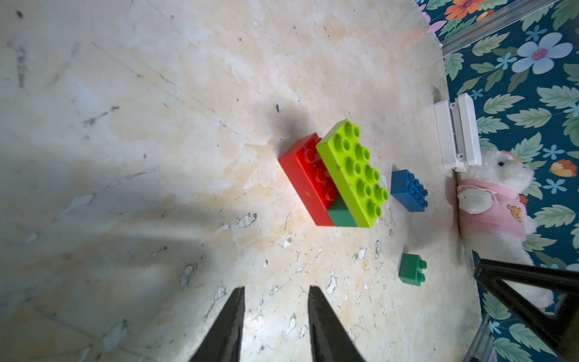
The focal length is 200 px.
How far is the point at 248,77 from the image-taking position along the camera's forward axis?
0.483 ft

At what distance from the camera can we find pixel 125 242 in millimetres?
93

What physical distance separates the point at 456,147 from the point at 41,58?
0.609 m

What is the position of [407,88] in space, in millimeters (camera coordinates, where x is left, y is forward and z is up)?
(-231, 363, 159)

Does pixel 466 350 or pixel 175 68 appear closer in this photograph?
pixel 175 68

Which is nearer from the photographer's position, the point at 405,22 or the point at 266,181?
the point at 266,181

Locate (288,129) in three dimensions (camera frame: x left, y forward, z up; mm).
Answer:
(-7, 166, 40)

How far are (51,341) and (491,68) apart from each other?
0.929m

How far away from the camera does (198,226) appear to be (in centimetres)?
11.3

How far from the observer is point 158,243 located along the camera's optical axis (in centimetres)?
10.1

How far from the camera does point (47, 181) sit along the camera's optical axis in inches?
3.16

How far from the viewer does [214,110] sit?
0.128 metres

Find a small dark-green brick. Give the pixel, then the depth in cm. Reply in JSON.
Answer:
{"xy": [411, 273], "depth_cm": 24.5}

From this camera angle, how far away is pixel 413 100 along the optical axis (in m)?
0.379

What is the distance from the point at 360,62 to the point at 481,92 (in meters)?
0.599

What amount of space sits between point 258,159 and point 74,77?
0.097 m

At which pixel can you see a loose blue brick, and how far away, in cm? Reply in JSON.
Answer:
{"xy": [409, 190], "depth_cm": 25.5}

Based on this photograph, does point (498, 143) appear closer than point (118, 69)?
No

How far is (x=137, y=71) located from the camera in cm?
10.4
